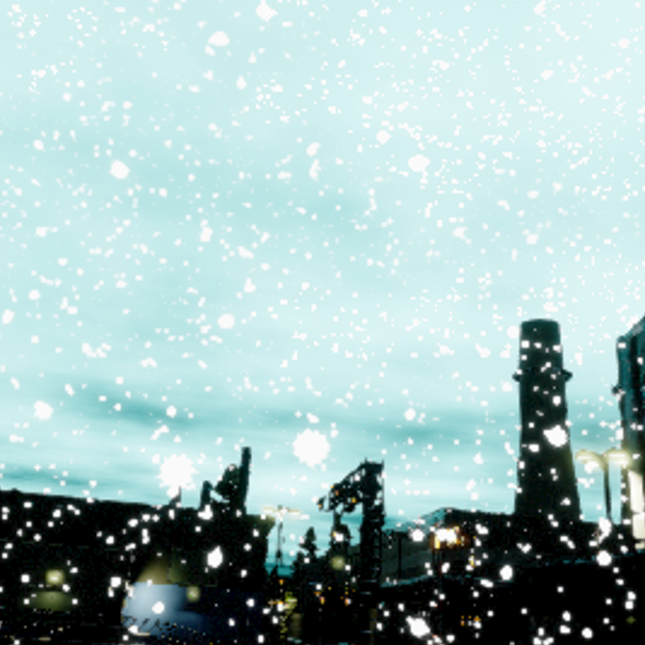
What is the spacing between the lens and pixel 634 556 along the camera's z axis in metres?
22.1

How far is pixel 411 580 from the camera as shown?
54.8 meters

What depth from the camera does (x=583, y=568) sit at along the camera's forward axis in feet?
89.6

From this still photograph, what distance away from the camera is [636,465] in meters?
31.4

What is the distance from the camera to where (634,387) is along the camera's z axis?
3235cm

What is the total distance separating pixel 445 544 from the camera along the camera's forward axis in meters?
47.6

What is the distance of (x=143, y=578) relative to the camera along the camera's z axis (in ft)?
194

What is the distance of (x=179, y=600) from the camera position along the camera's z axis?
193 feet
